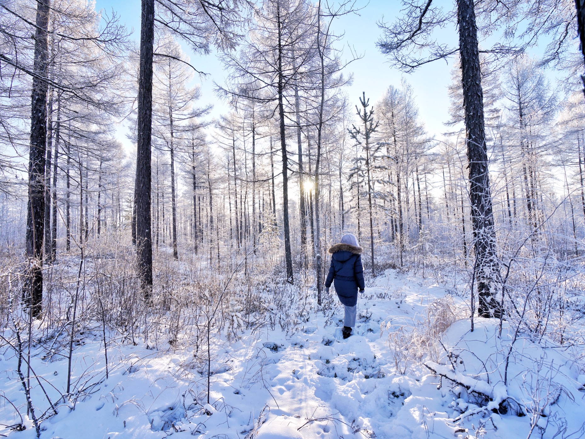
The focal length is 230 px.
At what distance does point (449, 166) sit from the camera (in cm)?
1384

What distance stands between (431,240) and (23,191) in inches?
743

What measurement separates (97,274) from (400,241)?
12.8 m

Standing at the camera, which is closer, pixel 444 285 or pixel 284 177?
pixel 444 285

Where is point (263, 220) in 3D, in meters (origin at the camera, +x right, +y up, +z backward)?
(-2.47, -0.07, -19.31)

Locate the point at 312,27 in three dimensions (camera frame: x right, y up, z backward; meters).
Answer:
(0.62, 5.83, -7.03)

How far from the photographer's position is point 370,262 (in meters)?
13.9

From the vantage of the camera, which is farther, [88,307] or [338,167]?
[338,167]

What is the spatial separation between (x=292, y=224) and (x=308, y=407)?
31.0m

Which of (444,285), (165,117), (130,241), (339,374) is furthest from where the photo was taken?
(165,117)

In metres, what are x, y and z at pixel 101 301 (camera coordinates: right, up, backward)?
(-2.82, -1.21, -3.35)

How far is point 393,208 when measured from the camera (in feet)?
56.9

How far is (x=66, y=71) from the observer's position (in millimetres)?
4378

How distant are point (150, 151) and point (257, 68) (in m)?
5.24

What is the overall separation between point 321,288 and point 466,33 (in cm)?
620

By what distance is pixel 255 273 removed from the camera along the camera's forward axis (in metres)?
9.46

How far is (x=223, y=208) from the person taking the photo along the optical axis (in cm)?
1577

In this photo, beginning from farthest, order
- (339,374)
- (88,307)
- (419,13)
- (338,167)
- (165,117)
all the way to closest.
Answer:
1. (338,167)
2. (165,117)
3. (419,13)
4. (88,307)
5. (339,374)

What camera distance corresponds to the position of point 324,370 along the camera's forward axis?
311 centimetres

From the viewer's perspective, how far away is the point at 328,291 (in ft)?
21.5

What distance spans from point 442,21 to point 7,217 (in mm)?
47544

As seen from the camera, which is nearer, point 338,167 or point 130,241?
point 130,241

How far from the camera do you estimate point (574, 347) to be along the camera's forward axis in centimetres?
270
